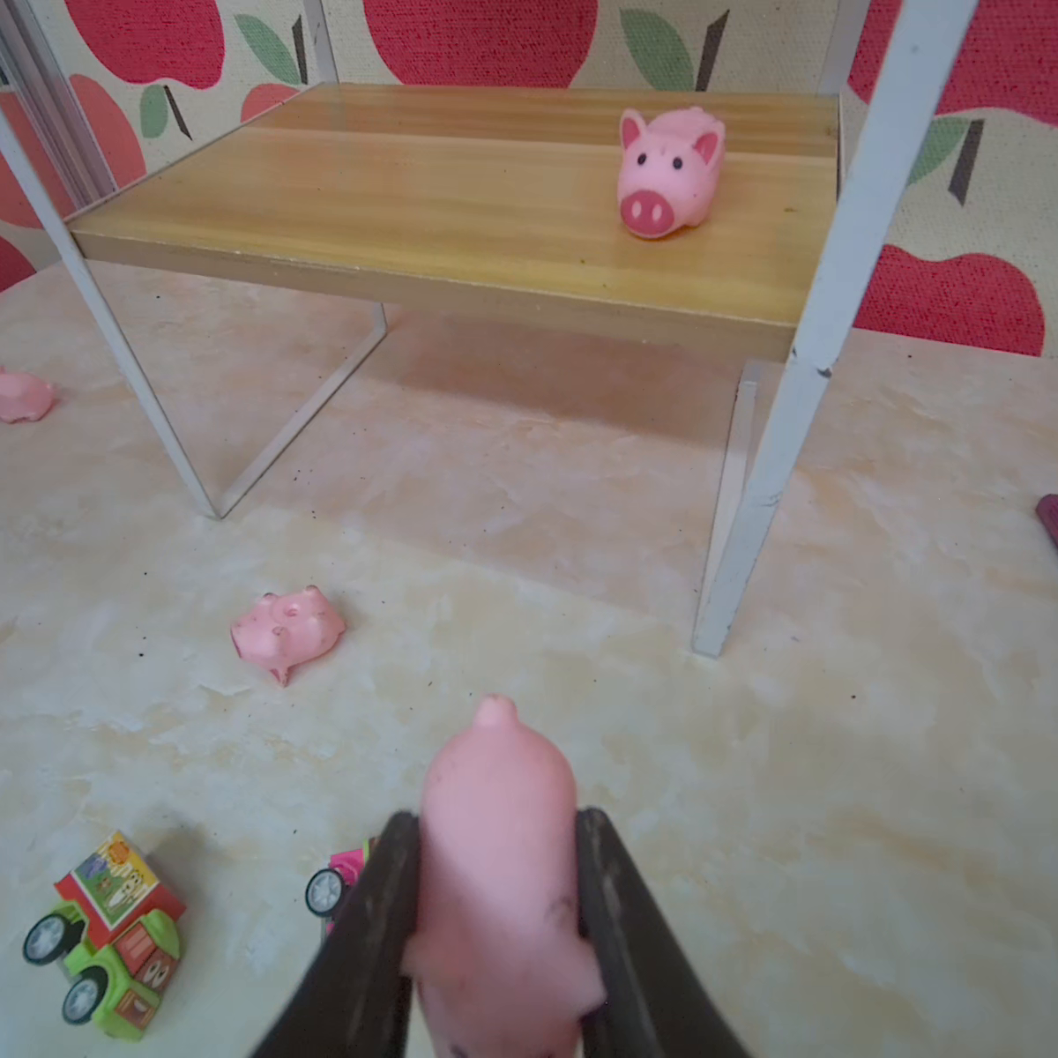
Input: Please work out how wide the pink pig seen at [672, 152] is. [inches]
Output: Approximately 1.2 in.
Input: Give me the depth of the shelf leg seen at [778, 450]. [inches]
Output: 7.0 in or so.
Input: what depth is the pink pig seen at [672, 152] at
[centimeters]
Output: I'd estimate 17.9 cm.
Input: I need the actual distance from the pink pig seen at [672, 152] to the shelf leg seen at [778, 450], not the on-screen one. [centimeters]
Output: About 9.0 cm.
